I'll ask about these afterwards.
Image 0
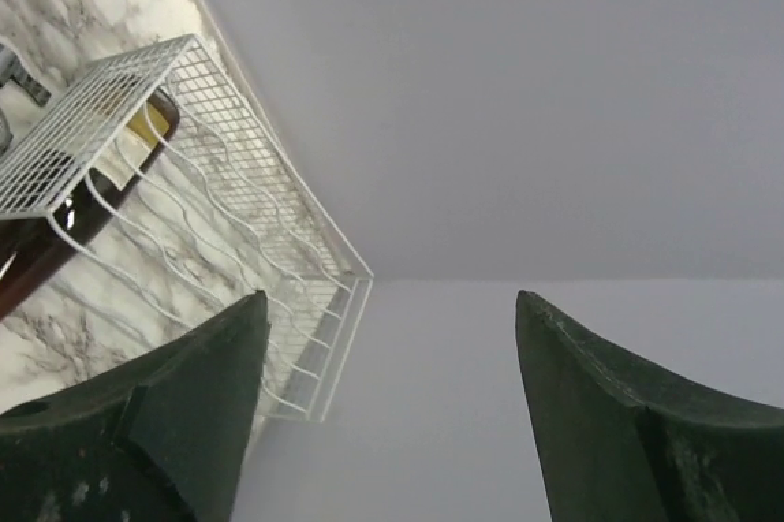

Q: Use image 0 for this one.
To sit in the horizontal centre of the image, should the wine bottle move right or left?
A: Right
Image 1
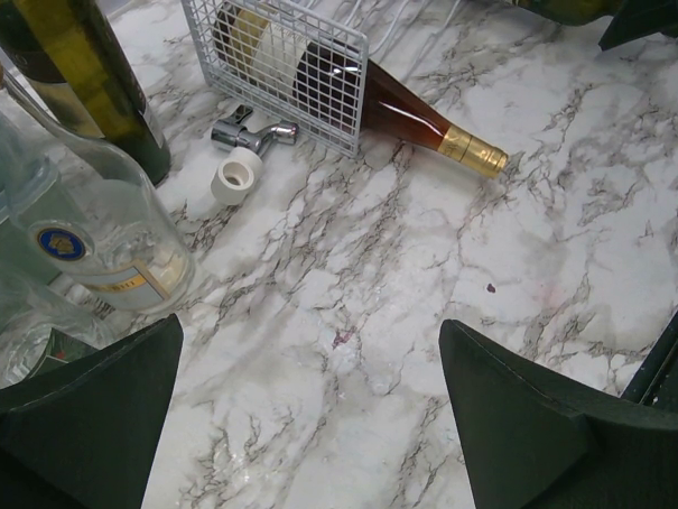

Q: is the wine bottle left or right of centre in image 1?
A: Left
